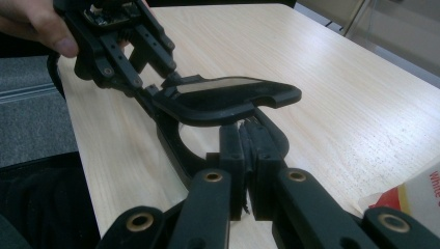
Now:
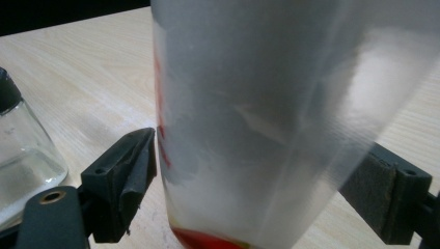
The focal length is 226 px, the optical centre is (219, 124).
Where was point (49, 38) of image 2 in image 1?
[187, 18]
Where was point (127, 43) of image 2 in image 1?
[260, 51]
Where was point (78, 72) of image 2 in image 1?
[224, 72]
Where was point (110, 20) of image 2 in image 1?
[238, 13]
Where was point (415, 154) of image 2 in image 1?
out of view
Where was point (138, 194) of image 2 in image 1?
on the gripper
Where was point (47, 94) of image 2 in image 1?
hidden
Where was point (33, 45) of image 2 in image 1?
[176, 21]
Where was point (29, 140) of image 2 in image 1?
hidden
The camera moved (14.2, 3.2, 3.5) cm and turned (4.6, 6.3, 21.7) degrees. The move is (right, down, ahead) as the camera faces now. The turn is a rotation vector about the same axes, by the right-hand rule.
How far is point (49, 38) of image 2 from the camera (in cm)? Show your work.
Same point in image 1: (187, 18)
Lens distortion: small
With the camera's turn undone = (187, 18) rotated by (-4.6, -6.3, -21.7) degrees = (129, 60)
Shift in x = 129 - 49 = 80 px
Pixels from centre = 129 - 219 = -90 px
Depth = (focal length × move right - pixels from centre × move ahead) / shift = (226 × 14.2 - (-90) × 3.5) / 80 = (3209.2 - (-315)) / 80 = 3524.2 / 80 = 44.1 cm
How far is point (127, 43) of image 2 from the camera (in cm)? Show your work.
Same point in image 1: (260, 51)
Lens distortion: small
With the camera's turn undone = (260, 51) rotated by (-4.6, -6.3, -21.7) degrees = (209, 66)
Shift in x = 209 - 127 = 82 px
Pixels from centre = 209 - 219 = -10 px
Depth = (focal length × move right - pixels from centre × move ahead) / shift = (226 × 14.2 - (-10) × 3.5) / 82 = (3209.2 - (-35)) / 82 = 3244.2 / 82 = 39.6 cm
